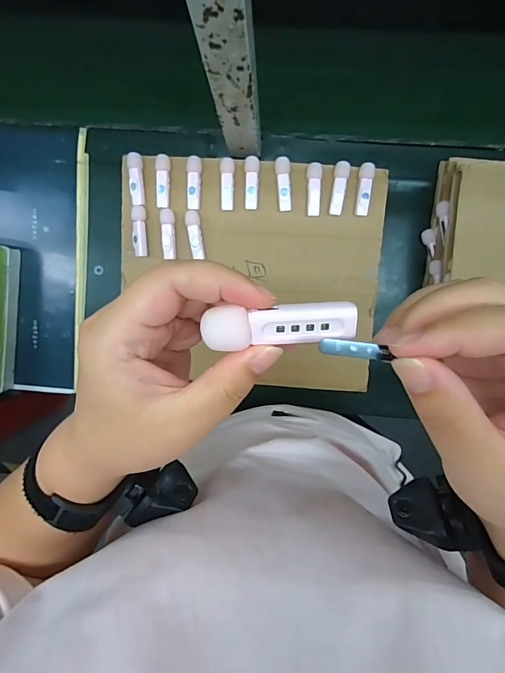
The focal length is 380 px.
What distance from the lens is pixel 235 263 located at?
51.0cm

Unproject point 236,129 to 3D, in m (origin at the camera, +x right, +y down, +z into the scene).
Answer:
(-0.019, -0.240, 0.438)

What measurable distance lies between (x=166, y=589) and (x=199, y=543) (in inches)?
1.12

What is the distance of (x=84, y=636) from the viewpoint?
172 millimetres

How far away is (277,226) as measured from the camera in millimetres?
498

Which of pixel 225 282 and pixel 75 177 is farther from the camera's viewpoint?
pixel 75 177

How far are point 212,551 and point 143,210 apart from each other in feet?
1.393

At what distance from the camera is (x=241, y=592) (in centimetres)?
19.2

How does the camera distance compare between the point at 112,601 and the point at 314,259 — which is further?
the point at 314,259

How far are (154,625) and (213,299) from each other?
0.153 meters

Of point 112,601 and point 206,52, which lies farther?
point 206,52

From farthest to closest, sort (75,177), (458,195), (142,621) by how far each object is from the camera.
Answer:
(75,177) > (458,195) > (142,621)

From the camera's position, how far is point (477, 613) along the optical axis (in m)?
0.191

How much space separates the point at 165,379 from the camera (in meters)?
0.167

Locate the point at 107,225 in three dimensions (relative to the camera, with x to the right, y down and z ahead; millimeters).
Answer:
(-225, -172, 583)

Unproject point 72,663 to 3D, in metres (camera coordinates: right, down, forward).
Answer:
(-0.078, 0.142, 0.163)

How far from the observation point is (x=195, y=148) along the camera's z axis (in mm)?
550

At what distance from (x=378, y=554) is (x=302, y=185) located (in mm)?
417

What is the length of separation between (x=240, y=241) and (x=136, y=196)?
14.6cm

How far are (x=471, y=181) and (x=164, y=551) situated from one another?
19.86 inches

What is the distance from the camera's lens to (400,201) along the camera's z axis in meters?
0.553

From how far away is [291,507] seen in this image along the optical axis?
240mm

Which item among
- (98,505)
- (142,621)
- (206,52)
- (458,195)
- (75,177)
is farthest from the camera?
(75,177)
